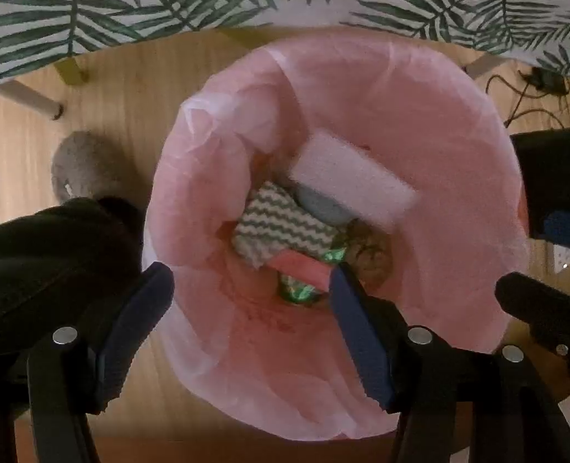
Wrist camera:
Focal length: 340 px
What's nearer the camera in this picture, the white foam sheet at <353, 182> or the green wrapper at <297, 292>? Going with the white foam sheet.
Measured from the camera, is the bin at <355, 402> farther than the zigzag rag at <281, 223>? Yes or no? no
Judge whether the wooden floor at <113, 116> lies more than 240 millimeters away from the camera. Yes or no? yes
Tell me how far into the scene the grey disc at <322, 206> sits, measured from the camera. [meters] It's roughly 0.409 meters from the lens.
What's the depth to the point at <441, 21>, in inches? 6.7 inches from the camera.
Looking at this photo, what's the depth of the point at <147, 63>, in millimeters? Roughly 455 millimeters from the viewpoint.
